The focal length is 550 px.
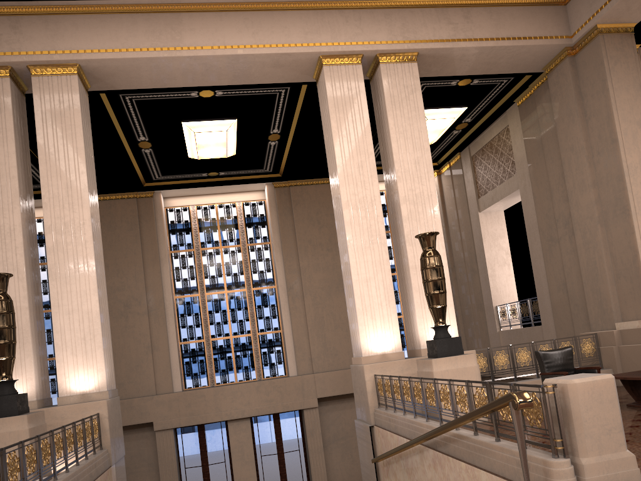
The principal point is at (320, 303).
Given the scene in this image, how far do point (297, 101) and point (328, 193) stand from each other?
4.98 metres

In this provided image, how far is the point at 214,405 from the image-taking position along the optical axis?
14.9 metres

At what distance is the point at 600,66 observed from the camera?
9837mm

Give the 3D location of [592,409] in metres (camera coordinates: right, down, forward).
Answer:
(1.97, 0.77, 3.99)

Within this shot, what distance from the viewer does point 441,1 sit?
390 inches

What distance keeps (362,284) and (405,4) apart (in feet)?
16.6

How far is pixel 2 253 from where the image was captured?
8.44m

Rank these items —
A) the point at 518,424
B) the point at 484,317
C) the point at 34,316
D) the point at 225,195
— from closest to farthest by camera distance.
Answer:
the point at 518,424 → the point at 34,316 → the point at 484,317 → the point at 225,195

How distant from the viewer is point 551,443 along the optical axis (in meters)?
4.07

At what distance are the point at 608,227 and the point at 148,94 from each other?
8.92 metres

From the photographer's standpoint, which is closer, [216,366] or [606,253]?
[606,253]

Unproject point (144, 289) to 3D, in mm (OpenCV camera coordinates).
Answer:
(-4848, -409, 15226)

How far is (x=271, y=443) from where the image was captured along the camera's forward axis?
15482 millimetres

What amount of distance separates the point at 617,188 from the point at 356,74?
5034 mm

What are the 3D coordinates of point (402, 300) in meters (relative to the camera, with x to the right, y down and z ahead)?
(1.50, -0.05, 10.03)

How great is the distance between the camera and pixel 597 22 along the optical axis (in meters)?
9.70

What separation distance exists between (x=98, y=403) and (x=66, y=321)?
138cm

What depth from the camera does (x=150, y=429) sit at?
15143 mm

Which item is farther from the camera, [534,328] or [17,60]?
[534,328]

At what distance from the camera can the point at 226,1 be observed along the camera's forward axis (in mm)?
9197

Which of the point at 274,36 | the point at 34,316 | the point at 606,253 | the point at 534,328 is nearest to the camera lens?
the point at 34,316

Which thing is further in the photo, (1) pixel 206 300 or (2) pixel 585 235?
(1) pixel 206 300

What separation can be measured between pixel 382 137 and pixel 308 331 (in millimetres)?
7072
